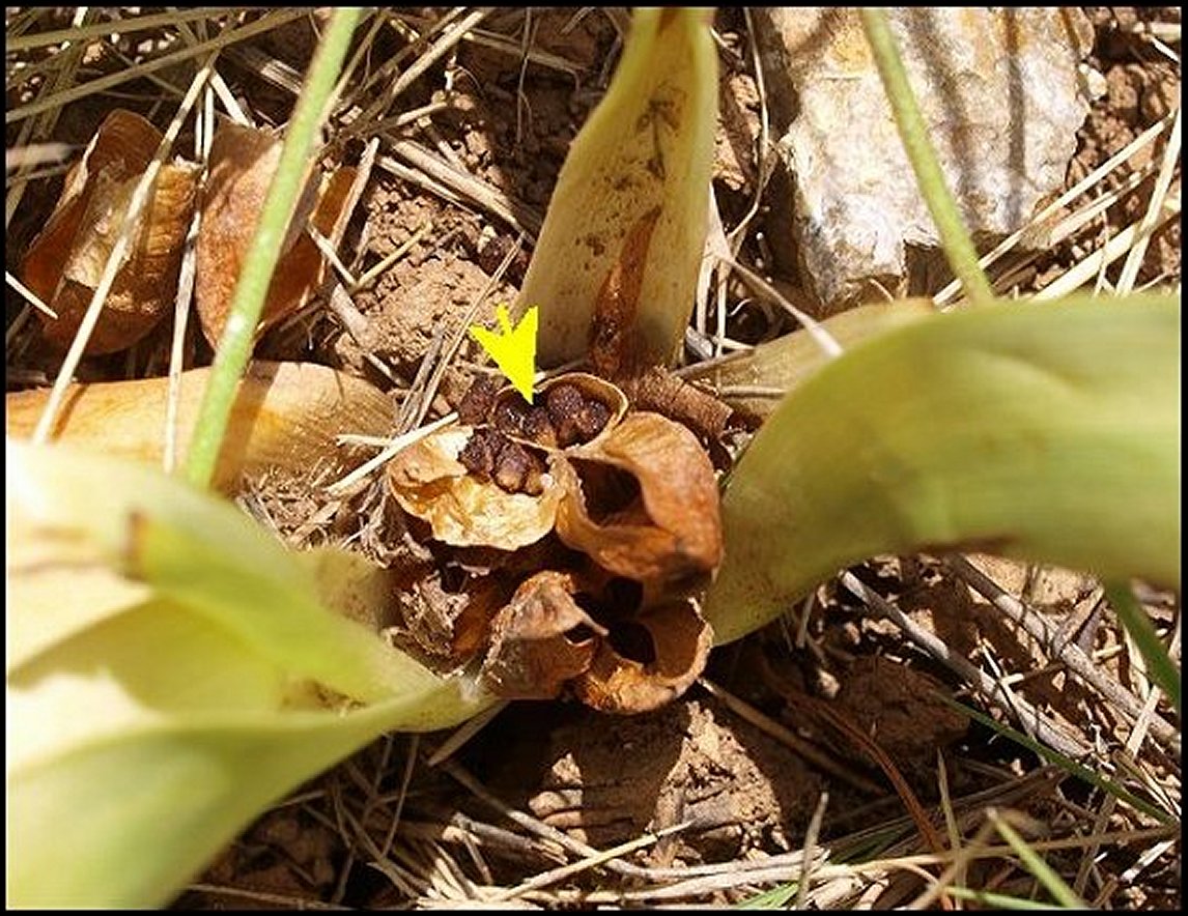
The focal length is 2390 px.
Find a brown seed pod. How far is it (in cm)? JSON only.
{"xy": [97, 233], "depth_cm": 22.0}
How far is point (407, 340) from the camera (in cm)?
22.5
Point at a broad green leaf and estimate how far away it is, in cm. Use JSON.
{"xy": [176, 676], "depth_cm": 17.2}
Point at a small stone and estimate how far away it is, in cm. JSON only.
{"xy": [963, 112], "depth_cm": 23.3}
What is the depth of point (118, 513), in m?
0.163
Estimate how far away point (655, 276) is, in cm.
20.5
